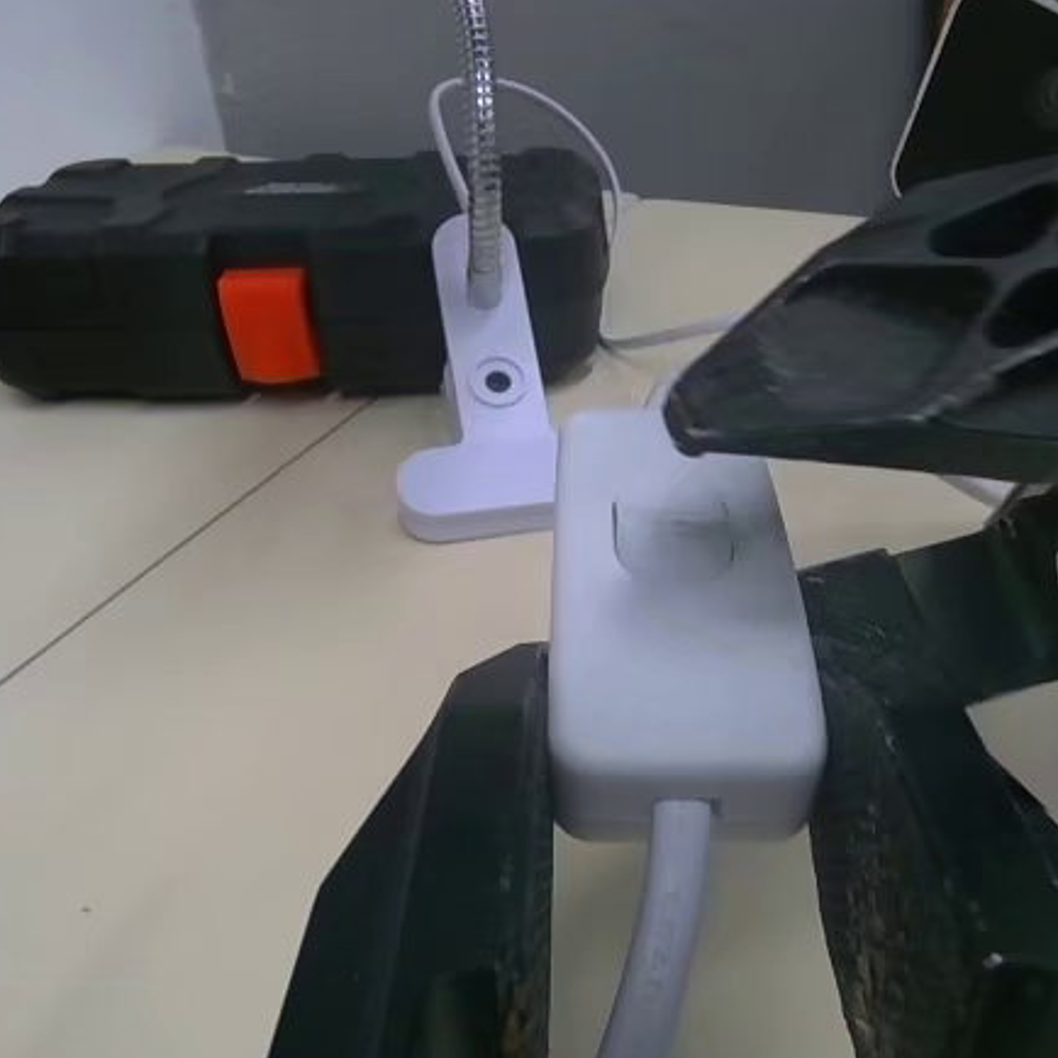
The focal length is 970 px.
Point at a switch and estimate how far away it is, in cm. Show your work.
Position in the image: (671, 635)
Edge pixels: (554, 784), (817, 784)
Size in the image = 817 - 554 = 263 px
Actual size ≈ 2.2 cm
Depth = focal length · actual size / size in the image = 970 · 2.2 / 263 = 8.1 cm
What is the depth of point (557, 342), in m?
0.365
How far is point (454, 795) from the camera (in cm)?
7.0
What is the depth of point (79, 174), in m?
0.408
